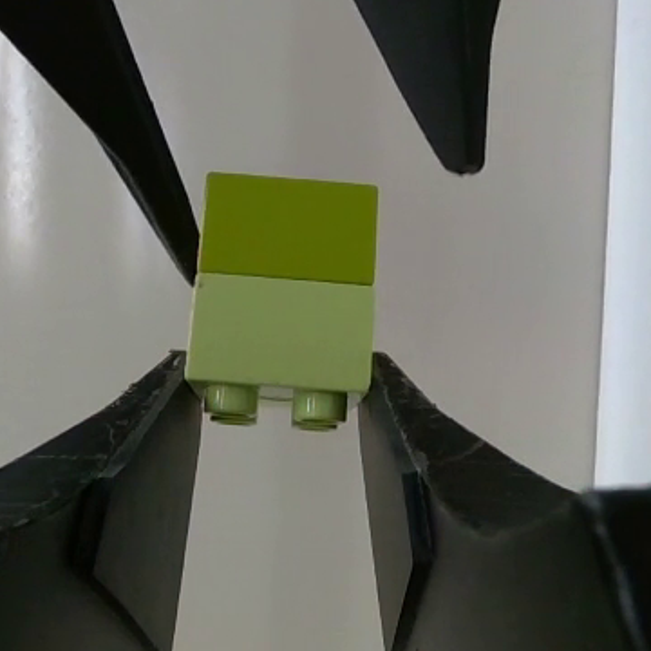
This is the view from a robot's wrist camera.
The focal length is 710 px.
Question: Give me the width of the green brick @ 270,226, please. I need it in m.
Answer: 0.018 meters

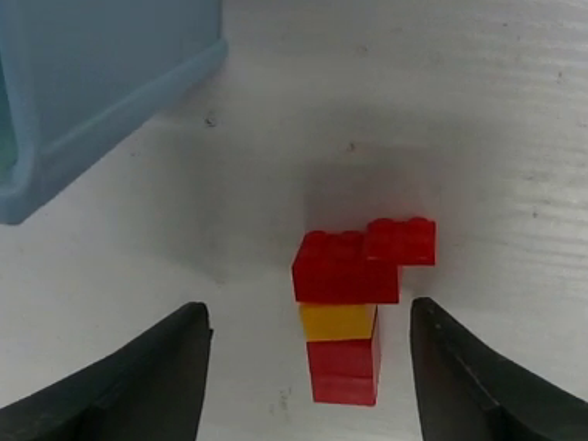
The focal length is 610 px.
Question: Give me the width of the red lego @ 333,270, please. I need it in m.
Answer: 0.023 meters

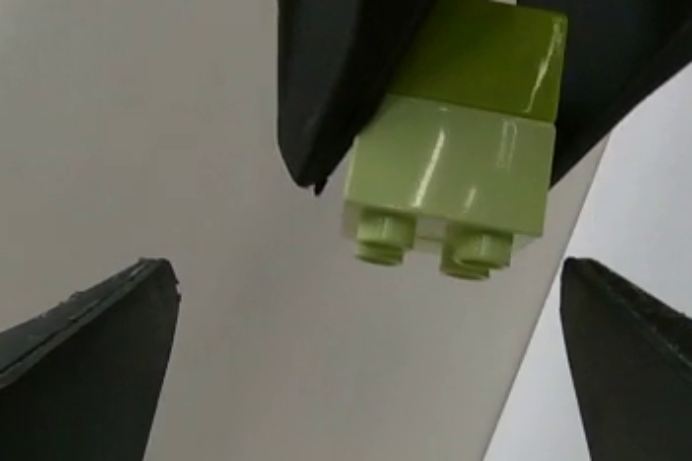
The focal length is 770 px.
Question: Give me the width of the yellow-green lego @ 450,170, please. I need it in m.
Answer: 0.030 meters

